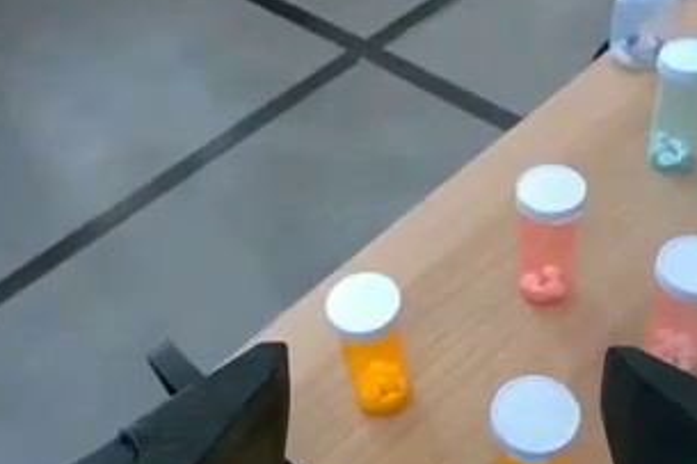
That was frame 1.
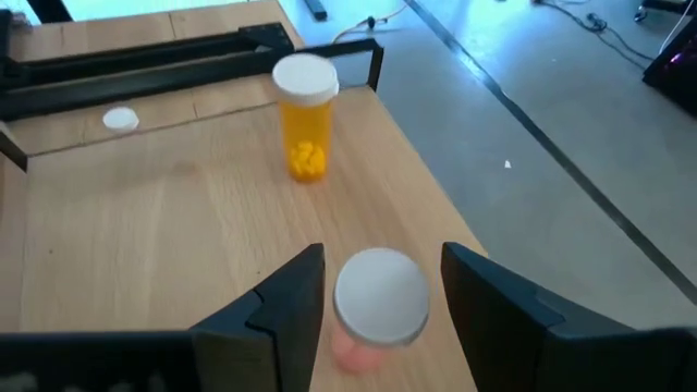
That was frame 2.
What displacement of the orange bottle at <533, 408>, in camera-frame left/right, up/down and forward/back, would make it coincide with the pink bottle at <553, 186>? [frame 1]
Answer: Right by 0.8 in; up by 2.9 in; forward by 2.4 in
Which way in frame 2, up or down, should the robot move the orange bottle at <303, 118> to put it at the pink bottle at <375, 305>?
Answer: Down
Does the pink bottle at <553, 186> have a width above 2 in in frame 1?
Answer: Nope
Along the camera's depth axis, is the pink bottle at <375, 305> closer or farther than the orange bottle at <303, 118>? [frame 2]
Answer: Closer
